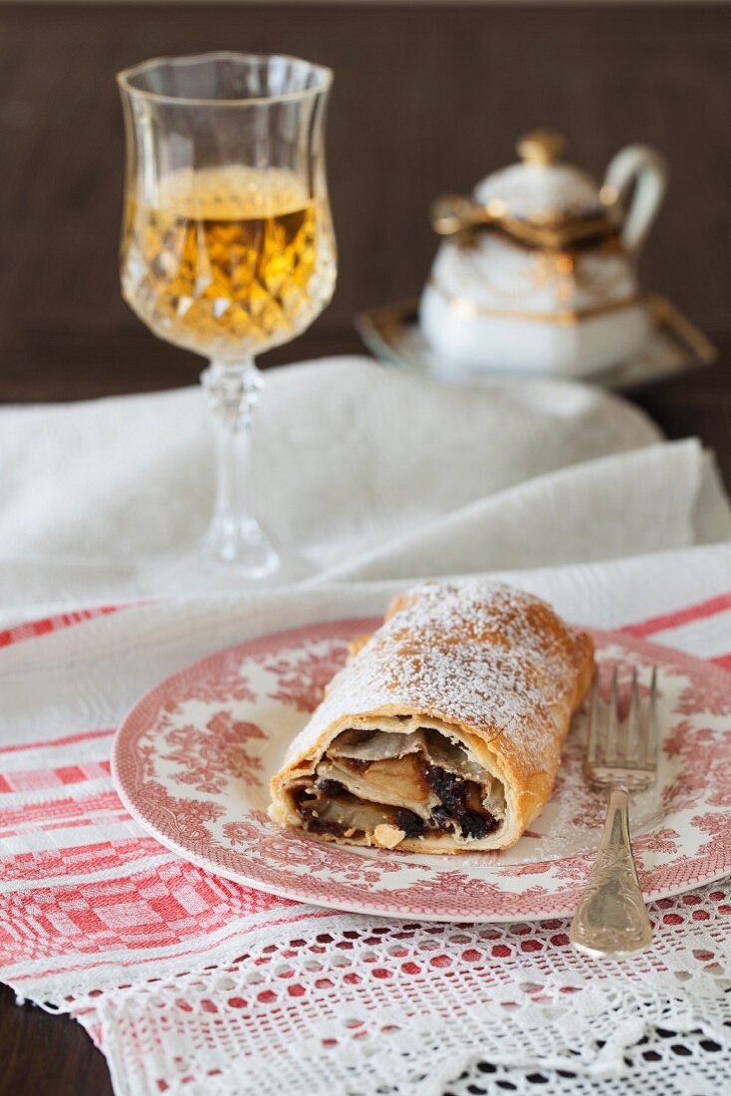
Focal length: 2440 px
Query: wondering how long the crystal wine glass @ (x=227, y=237) is
A) 382 mm
B) 1818 mm
C) 833 mm
D) 175 mm
Result: D) 175 mm
Query: Teleop here, how wide is the white porcelain sugar bowl @ (x=543, y=264) so I can set the jaws?
A) 76 mm
B) 122 mm
C) 196 mm
Result: B) 122 mm
Query: Compare the depth of the white porcelain sugar bowl @ (x=543, y=264) and the silver fork @ (x=613, y=862); which is closer to the camera?
A) the silver fork
B) the white porcelain sugar bowl
Result: A) the silver fork
Query: The golden pastry crust @ (x=457, y=696) width?
A) 75 mm
B) 52 mm
Result: A) 75 mm
Query: Which is further into the scene, the crystal wine glass @ (x=227, y=237) or the golden pastry crust @ (x=457, y=696)?
A) the golden pastry crust
B) the crystal wine glass
Result: B) the crystal wine glass
Query: What's the grasp width for the crystal wine glass @ (x=227, y=237)?
A) 37 mm
B) 71 mm
C) 19 mm
D) 10 mm
Result: B) 71 mm
